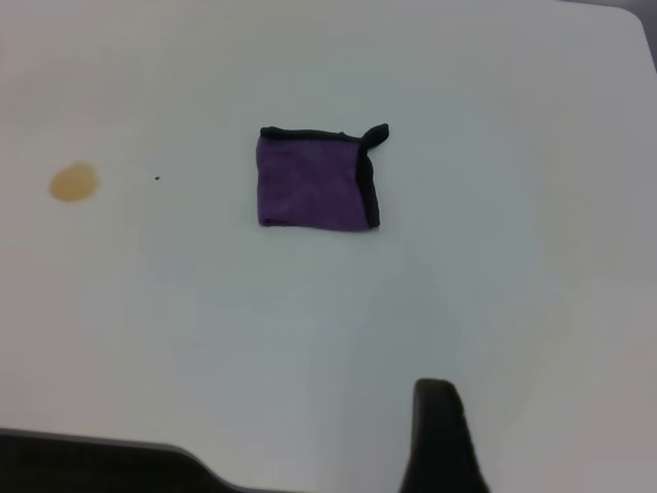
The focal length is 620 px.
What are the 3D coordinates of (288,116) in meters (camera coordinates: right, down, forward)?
(-0.035, -0.139, 0.642)

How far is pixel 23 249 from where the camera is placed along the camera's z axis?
1.784ft

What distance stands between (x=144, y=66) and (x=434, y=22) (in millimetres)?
333

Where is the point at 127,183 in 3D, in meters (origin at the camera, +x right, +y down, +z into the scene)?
(-0.182, -0.064, 0.586)

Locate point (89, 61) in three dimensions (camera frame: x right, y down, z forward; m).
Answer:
(-0.247, -0.203, 0.669)

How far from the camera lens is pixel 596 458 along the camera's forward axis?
18.62 inches

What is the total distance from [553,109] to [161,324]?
1.500 ft

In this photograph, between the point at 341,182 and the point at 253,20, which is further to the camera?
the point at 253,20

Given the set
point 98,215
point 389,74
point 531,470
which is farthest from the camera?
point 389,74

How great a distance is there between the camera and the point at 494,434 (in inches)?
18.83

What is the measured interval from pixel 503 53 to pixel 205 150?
35.4 cm

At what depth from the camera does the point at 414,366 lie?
0.505 meters

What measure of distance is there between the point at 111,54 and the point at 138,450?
426 millimetres

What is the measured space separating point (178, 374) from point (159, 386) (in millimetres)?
16

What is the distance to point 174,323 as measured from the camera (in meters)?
0.514

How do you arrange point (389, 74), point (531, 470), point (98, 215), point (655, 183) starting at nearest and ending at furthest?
point (531, 470) → point (98, 215) → point (655, 183) → point (389, 74)

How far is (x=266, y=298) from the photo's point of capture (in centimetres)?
53.0

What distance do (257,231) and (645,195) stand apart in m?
0.376

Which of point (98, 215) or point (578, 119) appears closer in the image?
point (98, 215)

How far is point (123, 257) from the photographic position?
21.43 inches

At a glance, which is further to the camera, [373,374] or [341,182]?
[341,182]

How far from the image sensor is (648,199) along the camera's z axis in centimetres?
60.7

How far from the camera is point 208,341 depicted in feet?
1.664
